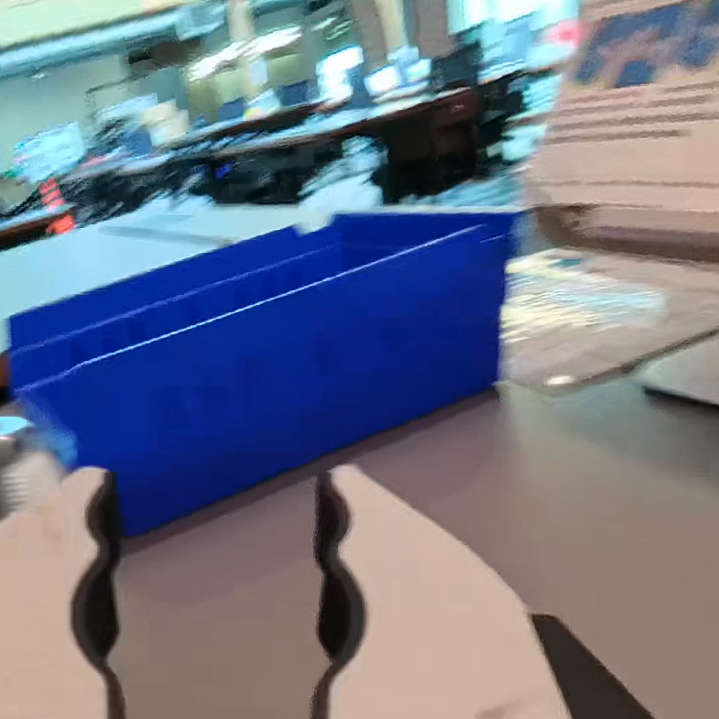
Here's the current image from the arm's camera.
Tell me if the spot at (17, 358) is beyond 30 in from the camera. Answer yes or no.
No.
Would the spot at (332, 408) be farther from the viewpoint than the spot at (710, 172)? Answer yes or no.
Yes.
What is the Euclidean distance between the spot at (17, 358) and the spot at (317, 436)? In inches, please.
9.4 in.
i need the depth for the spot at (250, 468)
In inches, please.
16.3 in.
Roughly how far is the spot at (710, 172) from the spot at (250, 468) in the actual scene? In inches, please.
9.7 in.
